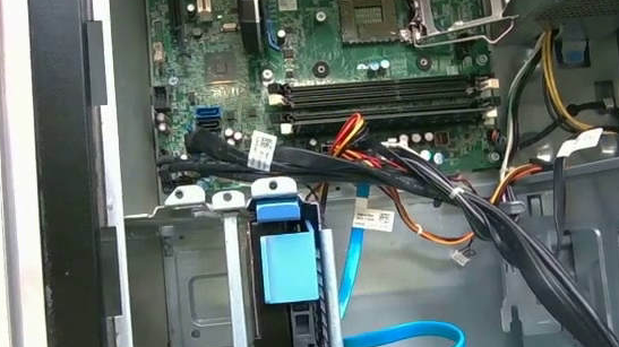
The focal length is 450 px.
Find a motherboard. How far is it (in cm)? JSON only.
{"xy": [282, 26], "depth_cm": 32.1}
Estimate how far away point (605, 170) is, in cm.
22.0
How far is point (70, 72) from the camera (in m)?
0.156
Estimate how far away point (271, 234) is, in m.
0.175
